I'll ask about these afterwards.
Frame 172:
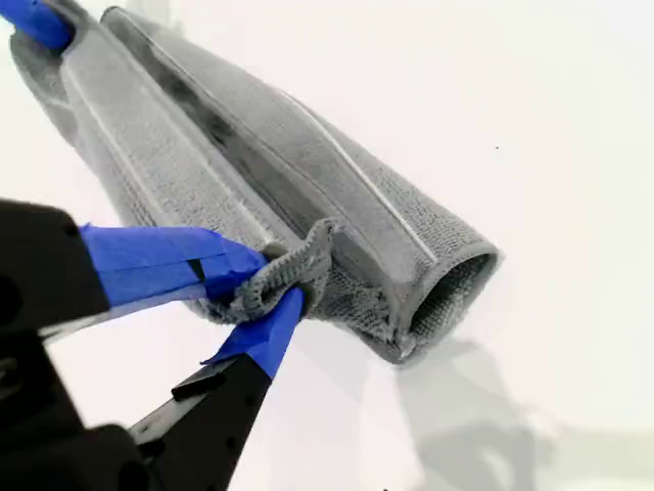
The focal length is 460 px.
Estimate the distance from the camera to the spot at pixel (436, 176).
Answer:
It's roughly 19.3 cm from the lens.
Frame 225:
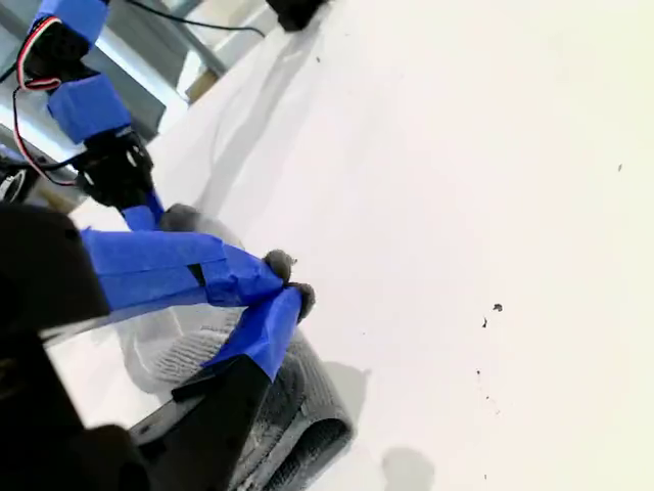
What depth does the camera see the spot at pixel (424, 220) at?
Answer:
Somewhere near 25.9 cm.
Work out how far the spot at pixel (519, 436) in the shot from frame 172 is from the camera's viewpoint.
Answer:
17.3 cm, roughly.
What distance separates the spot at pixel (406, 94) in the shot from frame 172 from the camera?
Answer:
20.0 cm.
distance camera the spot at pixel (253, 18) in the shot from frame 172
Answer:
Maybe 24.6 cm.
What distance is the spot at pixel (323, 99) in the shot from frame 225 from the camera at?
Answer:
Approximately 42.5 cm.
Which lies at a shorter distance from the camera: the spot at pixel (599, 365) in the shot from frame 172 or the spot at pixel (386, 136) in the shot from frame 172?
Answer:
Should be the spot at pixel (599, 365) in the shot from frame 172.
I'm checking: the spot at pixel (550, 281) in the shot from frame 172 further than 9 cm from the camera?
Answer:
yes
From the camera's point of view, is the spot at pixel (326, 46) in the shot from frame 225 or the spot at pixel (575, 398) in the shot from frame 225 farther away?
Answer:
The spot at pixel (326, 46) in the shot from frame 225 is deeper.
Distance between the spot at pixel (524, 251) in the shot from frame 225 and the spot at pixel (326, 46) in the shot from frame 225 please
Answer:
I'd say 36.8 cm.
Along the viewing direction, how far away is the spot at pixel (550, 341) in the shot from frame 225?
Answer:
Roughly 18.3 cm.
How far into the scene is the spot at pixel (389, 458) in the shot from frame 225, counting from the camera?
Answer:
I'd say 19.1 cm.
